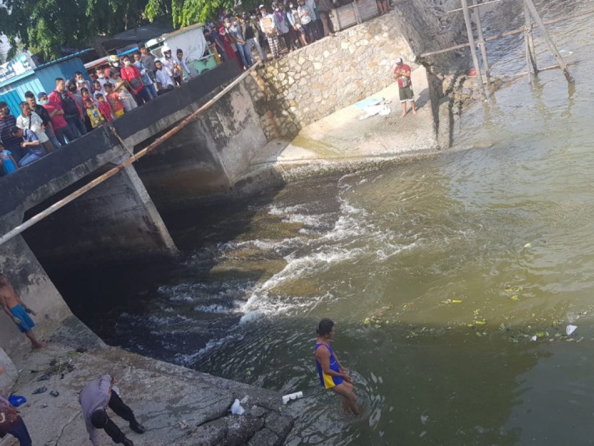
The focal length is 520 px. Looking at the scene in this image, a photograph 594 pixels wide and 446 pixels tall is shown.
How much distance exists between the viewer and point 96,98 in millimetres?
13095

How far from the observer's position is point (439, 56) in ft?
67.9

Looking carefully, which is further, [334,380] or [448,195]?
[448,195]

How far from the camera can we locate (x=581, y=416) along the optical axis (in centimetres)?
596

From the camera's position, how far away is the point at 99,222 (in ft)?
48.2

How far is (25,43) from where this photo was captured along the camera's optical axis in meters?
22.0

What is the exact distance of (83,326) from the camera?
1048cm

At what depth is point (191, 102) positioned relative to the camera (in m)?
15.4

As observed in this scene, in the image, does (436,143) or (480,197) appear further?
(436,143)

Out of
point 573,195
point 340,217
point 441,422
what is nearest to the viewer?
point 441,422

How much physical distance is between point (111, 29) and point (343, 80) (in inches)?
445

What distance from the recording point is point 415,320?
8488mm

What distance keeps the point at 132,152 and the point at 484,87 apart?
12.2 meters

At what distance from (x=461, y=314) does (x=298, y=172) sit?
900 centimetres

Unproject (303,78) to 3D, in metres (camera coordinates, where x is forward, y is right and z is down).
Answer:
(17.89, 0.21, -4.99)

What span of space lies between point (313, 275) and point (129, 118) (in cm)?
655

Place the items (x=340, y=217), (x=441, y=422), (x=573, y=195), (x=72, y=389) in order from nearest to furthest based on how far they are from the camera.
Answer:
(x=441, y=422) < (x=72, y=389) < (x=573, y=195) < (x=340, y=217)

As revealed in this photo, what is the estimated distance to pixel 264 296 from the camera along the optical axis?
1092 cm

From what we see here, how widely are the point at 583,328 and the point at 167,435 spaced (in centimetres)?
575

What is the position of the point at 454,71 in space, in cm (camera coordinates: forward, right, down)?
(2076, 630, -605)

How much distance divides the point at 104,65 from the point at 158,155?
12.1 ft

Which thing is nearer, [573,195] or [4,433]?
[4,433]

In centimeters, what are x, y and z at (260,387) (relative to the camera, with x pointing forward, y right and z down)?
(782, -55, 249)
